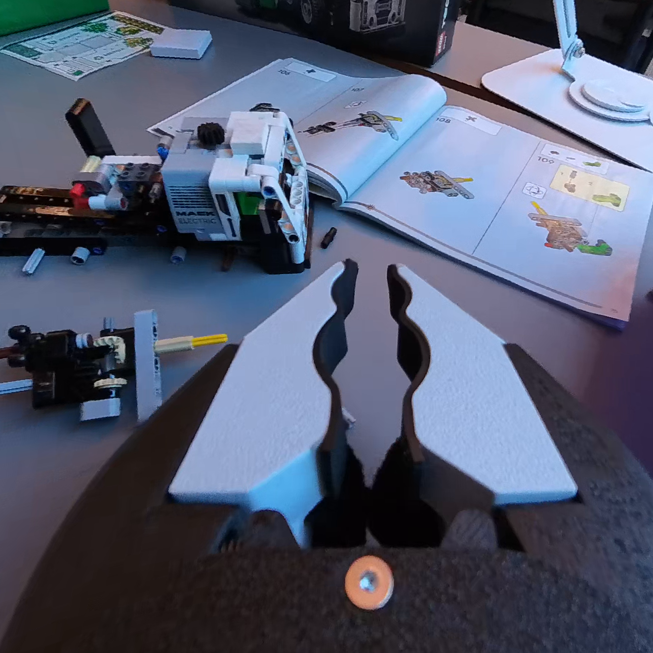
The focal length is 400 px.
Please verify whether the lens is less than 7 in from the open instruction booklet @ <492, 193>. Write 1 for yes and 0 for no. 0
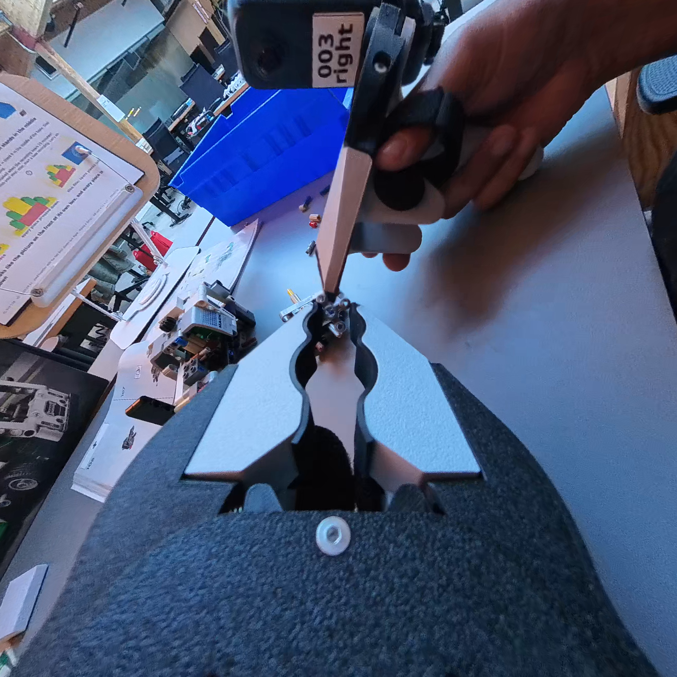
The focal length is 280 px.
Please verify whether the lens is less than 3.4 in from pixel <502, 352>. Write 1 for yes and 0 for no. 0
